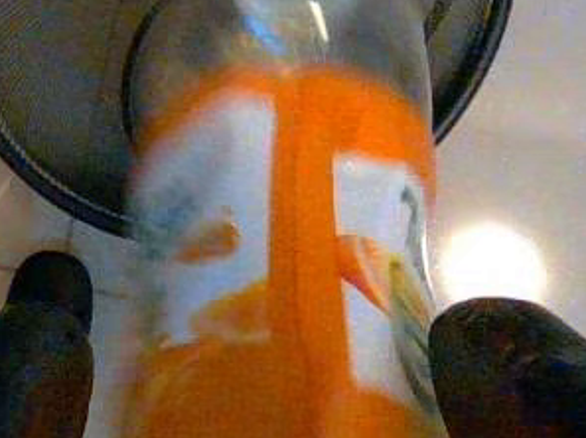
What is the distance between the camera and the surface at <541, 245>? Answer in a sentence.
It's about 58.2 centimetres away.
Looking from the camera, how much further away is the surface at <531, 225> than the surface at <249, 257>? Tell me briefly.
Roughly 47.0 centimetres.
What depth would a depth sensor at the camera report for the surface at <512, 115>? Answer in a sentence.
It's 58.5 centimetres away.
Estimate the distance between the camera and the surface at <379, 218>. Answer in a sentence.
It's about 12.5 centimetres away.
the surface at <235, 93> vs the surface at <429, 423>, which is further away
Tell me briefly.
The surface at <235, 93>, by depth.
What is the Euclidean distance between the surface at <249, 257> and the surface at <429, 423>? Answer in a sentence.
My estimate is 3.3 centimetres.
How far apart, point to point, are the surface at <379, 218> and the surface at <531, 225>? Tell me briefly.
Straight line: 48.3 centimetres.
